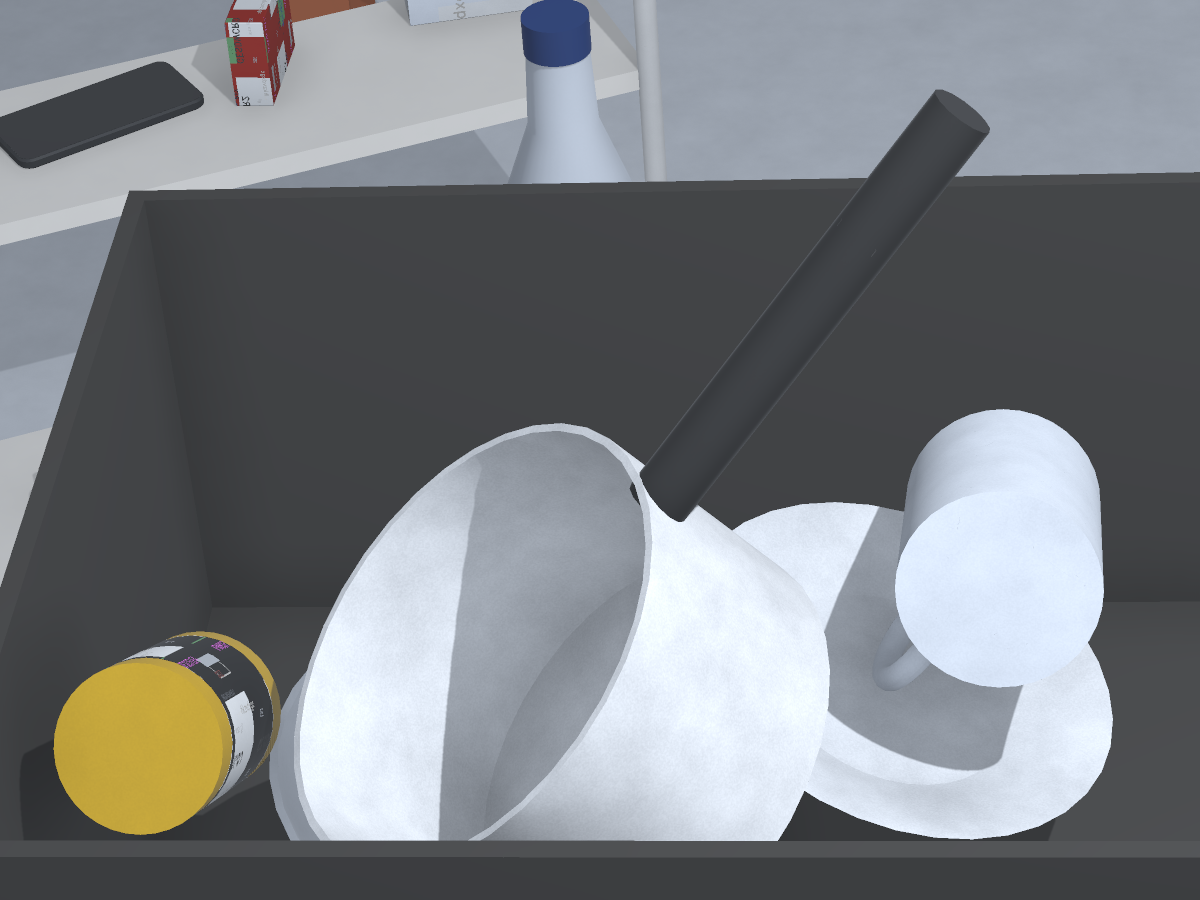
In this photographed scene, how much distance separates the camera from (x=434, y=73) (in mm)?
2629

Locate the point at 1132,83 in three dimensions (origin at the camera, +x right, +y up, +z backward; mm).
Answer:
(482, 332, -3183)

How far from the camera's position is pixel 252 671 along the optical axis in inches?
50.85

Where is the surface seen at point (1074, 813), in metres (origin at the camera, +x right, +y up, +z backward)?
(0.194, -0.149, -1.437)

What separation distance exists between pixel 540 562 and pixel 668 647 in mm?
153

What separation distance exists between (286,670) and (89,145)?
3.618 ft

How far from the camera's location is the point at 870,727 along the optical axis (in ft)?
4.523

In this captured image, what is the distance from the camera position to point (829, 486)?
1.516 meters

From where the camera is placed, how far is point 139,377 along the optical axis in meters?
1.440

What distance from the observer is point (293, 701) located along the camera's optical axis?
1.335m

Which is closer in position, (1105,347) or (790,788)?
(790,788)

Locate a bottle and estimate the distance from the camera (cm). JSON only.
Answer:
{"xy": [166, 732], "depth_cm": 121.9}

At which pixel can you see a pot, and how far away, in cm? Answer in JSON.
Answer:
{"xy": [552, 598], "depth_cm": 130.7}

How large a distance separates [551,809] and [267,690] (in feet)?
0.628

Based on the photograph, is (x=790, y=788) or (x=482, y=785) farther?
(x=482, y=785)

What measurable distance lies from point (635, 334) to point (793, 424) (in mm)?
80

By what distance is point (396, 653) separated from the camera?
4.212ft

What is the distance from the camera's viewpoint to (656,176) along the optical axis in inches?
104.82

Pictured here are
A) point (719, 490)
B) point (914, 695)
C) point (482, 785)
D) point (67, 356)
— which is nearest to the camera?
point (482, 785)
